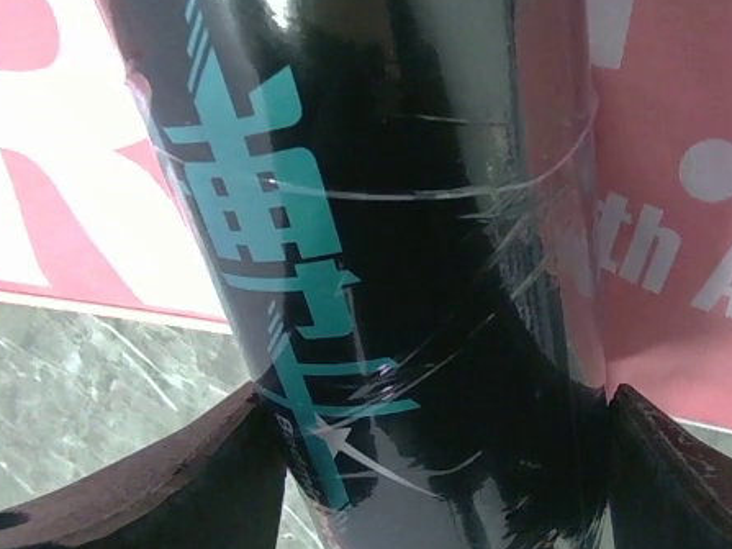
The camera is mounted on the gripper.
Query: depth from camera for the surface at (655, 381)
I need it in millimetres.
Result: 154 millimetres, roughly.
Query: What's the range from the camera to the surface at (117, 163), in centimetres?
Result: It's roughly 17.9 centimetres from the lens.
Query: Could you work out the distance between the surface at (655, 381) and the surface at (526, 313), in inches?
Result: It comes to 2.7 inches.
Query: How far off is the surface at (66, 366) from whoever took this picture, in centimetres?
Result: Approximately 25.0 centimetres.
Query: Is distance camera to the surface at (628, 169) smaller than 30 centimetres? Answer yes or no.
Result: yes
